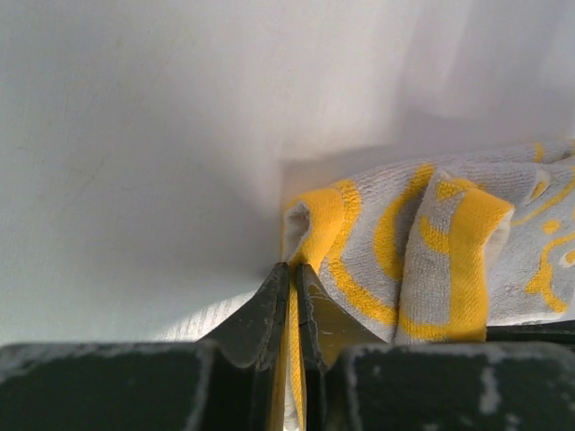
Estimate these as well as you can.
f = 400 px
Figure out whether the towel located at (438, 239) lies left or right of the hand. right
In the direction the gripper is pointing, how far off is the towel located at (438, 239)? approximately 1.6 cm
